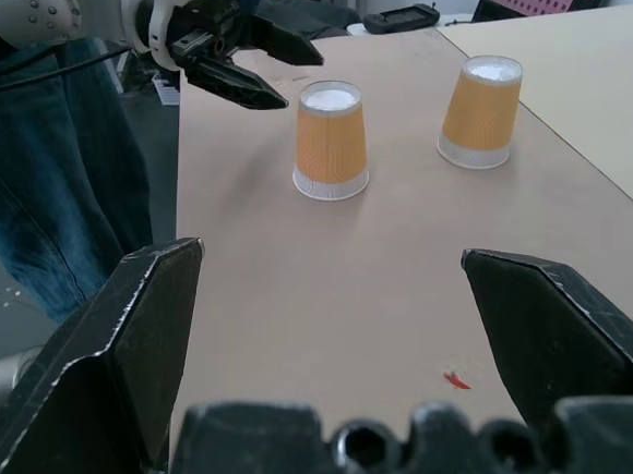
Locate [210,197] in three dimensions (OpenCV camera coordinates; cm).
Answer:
(-9.5, -3.5, 38.3)

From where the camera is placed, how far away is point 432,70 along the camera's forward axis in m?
0.567

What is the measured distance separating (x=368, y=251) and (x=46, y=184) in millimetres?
510

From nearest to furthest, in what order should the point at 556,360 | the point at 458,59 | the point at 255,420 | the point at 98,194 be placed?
1. the point at 255,420
2. the point at 556,360
3. the point at 458,59
4. the point at 98,194

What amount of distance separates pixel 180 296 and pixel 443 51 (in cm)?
62.8

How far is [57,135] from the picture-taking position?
0.578 metres

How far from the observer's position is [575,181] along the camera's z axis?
0.396 metres

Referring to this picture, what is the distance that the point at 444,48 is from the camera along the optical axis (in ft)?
2.031

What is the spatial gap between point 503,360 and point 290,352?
20.2cm

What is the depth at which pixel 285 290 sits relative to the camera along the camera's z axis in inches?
12.29

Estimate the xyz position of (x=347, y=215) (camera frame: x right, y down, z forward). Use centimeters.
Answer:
(2.7, -1.9, 36.9)

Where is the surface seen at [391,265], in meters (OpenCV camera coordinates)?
(0.057, 0.021, 0.329)

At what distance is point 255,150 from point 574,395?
0.398 metres

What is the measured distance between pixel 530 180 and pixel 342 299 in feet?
0.730

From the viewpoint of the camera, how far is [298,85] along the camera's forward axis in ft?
1.758

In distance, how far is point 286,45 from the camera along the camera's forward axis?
15.11 inches

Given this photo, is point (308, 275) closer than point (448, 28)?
Yes

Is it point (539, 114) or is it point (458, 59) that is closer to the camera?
point (539, 114)

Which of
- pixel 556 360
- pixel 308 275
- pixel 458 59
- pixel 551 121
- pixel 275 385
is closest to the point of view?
pixel 556 360

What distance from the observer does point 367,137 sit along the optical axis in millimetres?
452

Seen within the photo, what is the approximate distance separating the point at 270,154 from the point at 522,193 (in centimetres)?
23.7

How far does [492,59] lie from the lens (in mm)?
398
